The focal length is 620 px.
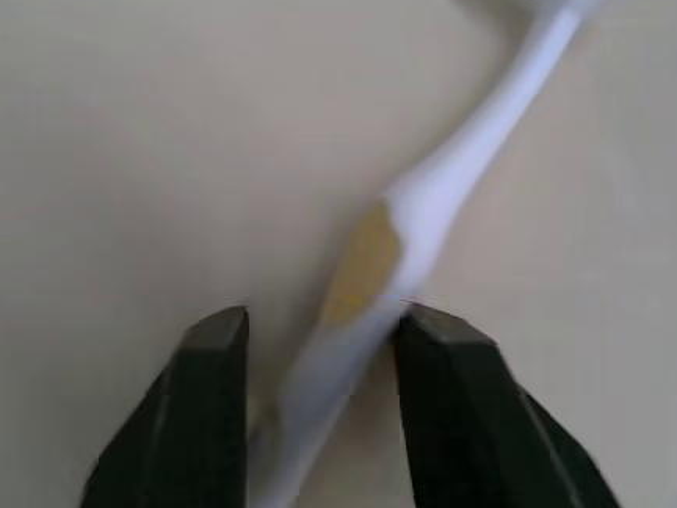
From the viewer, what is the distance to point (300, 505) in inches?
3.68

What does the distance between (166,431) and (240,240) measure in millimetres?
45

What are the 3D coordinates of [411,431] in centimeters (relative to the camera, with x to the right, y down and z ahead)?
(1.0, 2.4, 8.5)

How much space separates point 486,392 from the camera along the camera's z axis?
0.226ft

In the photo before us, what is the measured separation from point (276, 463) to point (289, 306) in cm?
2.6

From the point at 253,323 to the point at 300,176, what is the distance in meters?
0.027

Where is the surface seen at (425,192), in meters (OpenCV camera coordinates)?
(0.013, -0.009, 0.095)

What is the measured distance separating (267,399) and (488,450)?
4.4 cm

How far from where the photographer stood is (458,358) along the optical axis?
7.3 centimetres

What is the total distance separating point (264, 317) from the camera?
3.95 inches

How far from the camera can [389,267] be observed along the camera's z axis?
0.091m

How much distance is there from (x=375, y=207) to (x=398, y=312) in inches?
0.65

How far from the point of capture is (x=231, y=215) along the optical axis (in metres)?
0.105

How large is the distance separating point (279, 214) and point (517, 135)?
4.3 centimetres

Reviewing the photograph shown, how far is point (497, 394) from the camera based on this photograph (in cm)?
6.9

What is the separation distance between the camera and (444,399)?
74 millimetres

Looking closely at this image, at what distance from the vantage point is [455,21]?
11.3 cm

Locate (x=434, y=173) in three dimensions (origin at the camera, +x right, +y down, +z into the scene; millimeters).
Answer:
(15, -12, 97)
